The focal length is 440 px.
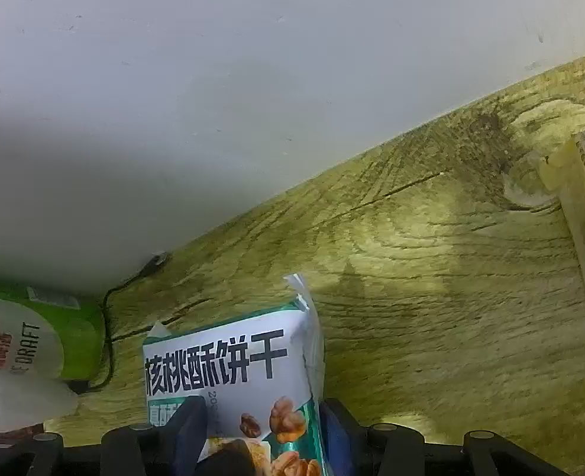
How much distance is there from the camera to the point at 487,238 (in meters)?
0.163

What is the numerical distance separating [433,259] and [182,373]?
107mm

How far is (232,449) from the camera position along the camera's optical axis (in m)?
0.123

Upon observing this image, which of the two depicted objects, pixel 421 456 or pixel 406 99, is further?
pixel 406 99

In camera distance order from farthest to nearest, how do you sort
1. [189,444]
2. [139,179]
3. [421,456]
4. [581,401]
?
[139,179] > [581,401] > [189,444] > [421,456]

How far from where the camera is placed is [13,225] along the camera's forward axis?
8.29 inches

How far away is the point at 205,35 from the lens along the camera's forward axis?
137 mm

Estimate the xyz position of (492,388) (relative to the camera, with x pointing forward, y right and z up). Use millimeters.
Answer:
(145, 75, -53)

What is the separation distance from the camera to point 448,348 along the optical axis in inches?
6.31

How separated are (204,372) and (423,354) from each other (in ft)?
0.280

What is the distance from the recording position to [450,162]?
0.182 meters

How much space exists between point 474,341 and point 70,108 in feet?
0.584

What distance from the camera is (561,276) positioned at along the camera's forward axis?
141mm

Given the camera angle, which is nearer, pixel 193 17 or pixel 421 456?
pixel 421 456

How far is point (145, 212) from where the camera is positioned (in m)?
0.231

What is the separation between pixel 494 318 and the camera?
15.2 centimetres

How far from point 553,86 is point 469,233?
0.078 m

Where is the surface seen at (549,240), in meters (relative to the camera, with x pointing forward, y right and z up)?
(0.148, 0.097, 0.002)

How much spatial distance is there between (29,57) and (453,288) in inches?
7.02

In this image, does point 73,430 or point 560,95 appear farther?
point 73,430

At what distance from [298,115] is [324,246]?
6.3 cm

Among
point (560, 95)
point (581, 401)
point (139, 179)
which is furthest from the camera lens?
point (139, 179)

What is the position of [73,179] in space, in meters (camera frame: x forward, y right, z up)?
(0.192, -0.103, 0.030)
